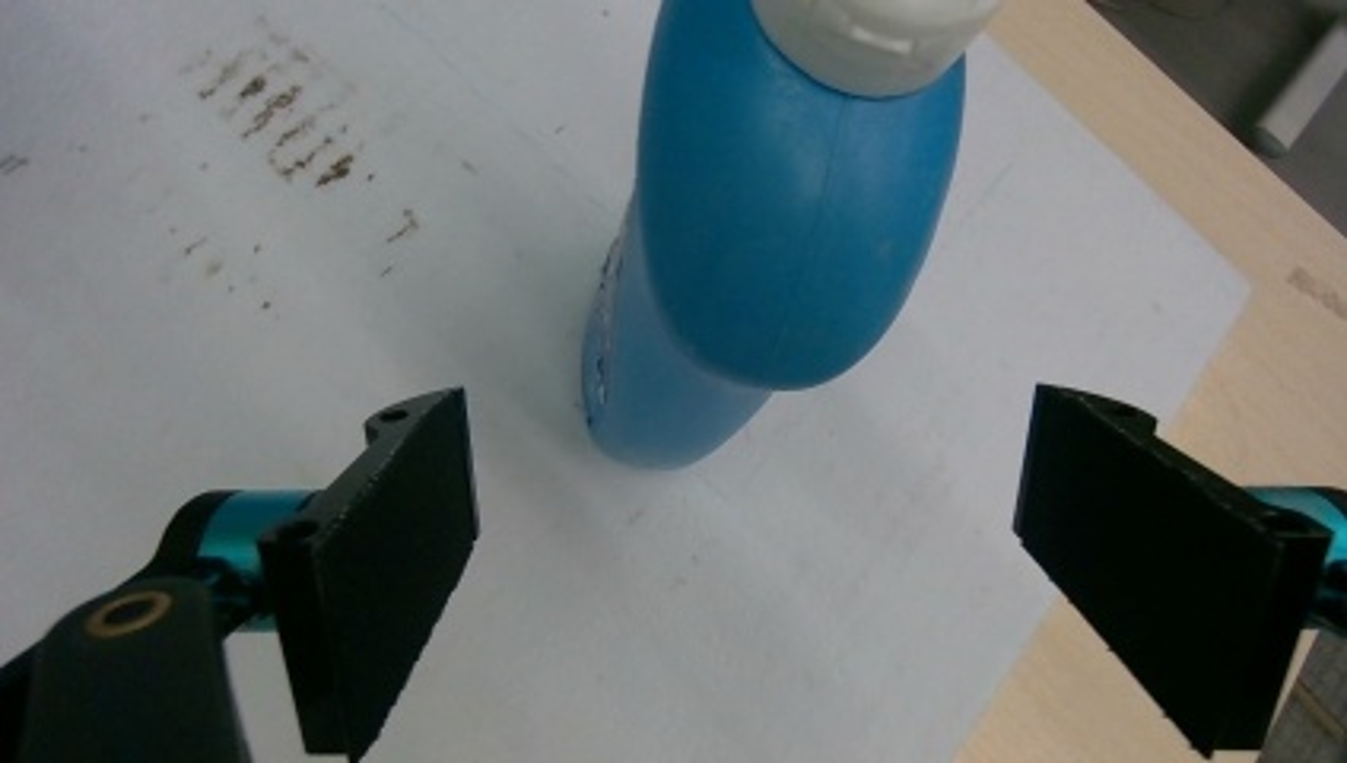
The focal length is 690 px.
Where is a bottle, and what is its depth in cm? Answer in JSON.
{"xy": [802, 106], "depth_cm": 9.3}
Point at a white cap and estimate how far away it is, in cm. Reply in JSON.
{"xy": [872, 46], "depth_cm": 8.3}
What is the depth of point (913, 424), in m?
0.276
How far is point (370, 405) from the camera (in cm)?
23.8
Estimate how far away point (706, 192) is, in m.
0.098
